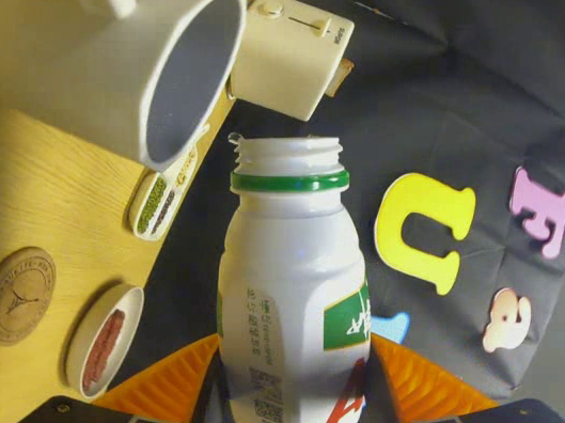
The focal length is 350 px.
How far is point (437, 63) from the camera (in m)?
0.951
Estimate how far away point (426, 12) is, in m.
0.798
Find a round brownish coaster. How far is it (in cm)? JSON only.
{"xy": [15, 296], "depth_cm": 18.9}
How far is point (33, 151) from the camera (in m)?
0.175
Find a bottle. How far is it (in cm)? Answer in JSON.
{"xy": [289, 278], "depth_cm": 9.4}
